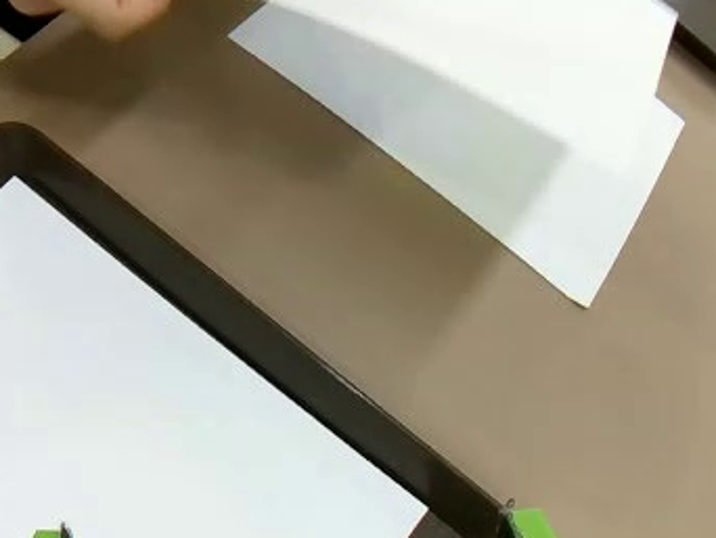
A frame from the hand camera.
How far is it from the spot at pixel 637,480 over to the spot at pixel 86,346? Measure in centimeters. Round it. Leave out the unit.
34
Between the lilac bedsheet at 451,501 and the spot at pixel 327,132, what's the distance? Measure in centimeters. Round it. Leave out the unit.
Not in the image.
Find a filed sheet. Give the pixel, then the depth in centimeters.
59,419, 36 cm
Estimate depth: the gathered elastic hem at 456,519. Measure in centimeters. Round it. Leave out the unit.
Gathered elastic hem not visible.
